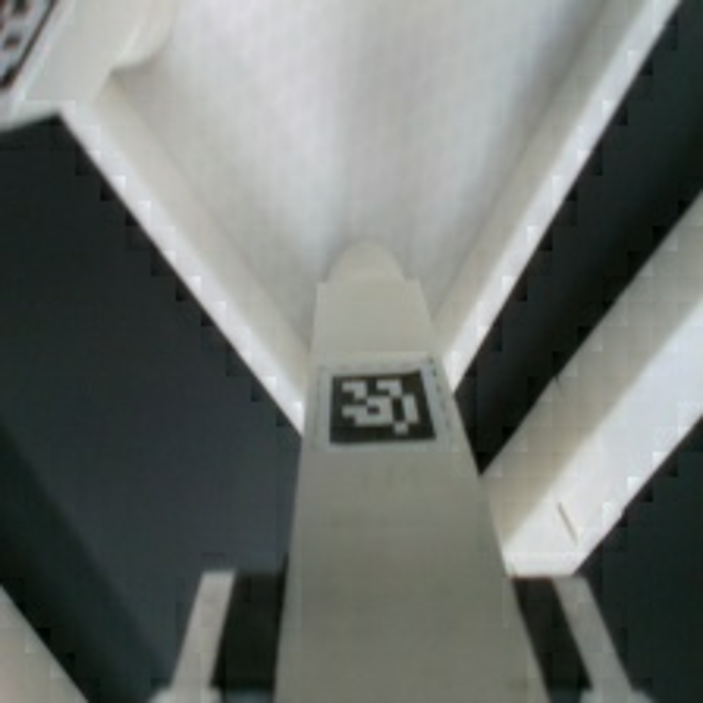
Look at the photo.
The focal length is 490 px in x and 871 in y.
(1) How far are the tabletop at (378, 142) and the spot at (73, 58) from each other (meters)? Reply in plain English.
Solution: About 0.092 m apart.
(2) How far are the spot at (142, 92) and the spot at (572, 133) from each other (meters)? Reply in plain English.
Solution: About 0.136 m apart.
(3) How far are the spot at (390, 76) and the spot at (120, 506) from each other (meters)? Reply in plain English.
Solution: About 0.141 m apart.
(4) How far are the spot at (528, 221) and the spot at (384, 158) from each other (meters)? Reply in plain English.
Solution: About 0.051 m apart.
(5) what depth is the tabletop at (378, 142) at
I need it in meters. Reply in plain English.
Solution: Somewhere near 0.171 m.
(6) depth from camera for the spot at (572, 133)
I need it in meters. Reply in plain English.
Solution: Approximately 0.144 m.
